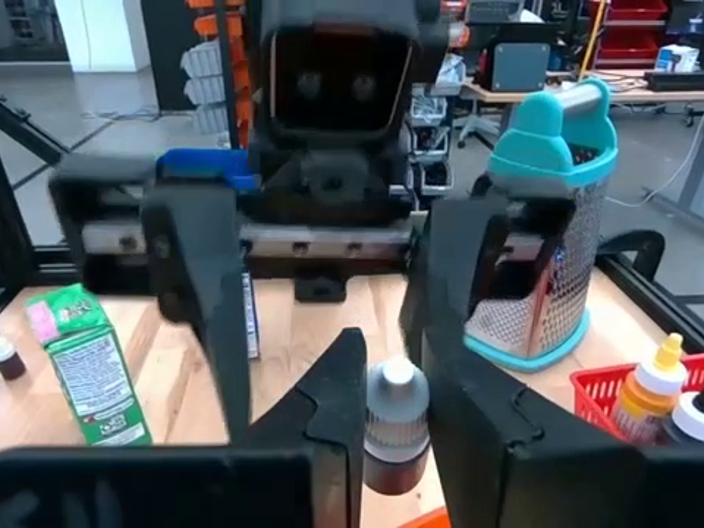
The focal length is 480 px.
Give the depth of the spot at (600, 393) relative to the camera. (in centimeters) No need to be exact. Say it as you would aloud. -> thirty-seven centimetres
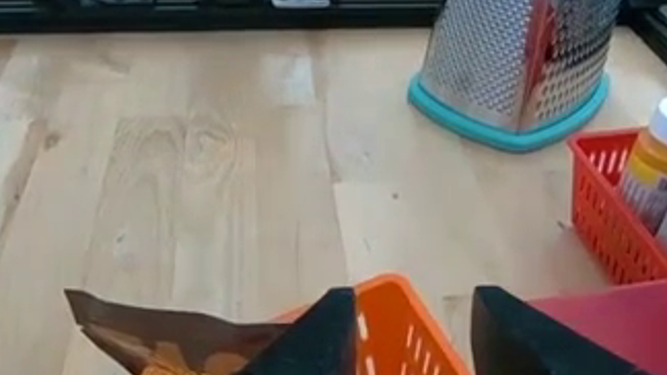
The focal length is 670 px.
Give the depth of the spot at (83, 91) relative to the camera. (in centimeters) No need to be exact. Say it as you would aloud. -> forty-nine centimetres
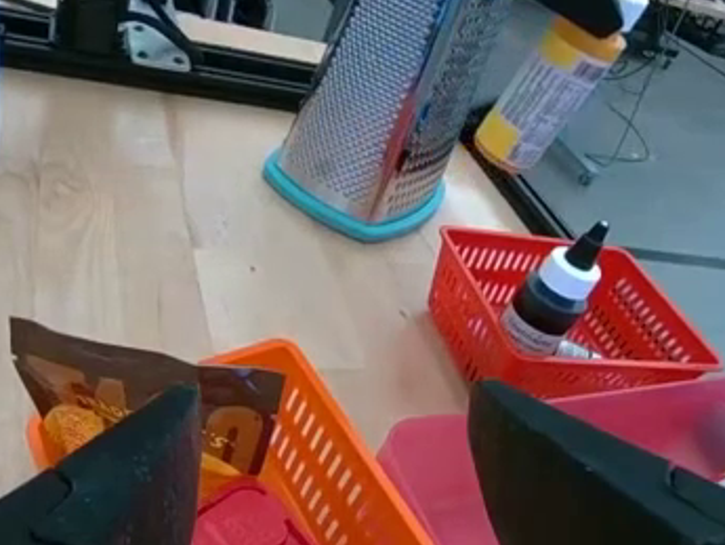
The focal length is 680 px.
Give the depth of the spot at (553, 243) relative to the camera. (in centimeters) No need to be exact. Say it as you would aloud. -> forty-seven centimetres
